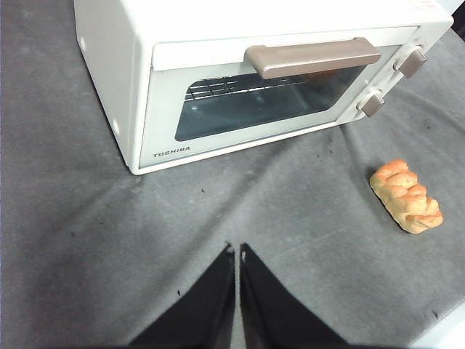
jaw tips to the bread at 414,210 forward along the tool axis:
28 cm.
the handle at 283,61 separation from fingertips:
17 cm.
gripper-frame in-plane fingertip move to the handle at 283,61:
4 cm to the right; 6 cm up.
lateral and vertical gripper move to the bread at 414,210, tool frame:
23 cm to the right; 13 cm down.
